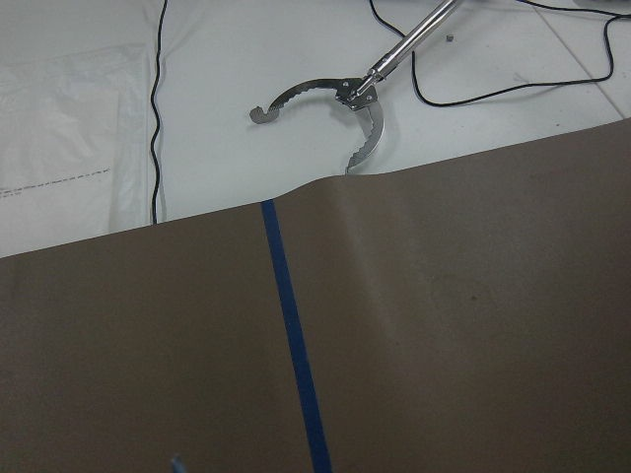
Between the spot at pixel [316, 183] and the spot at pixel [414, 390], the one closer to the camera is the spot at pixel [414, 390].
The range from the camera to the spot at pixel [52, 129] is 57 cm.
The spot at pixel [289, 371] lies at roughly 29 cm from the camera.
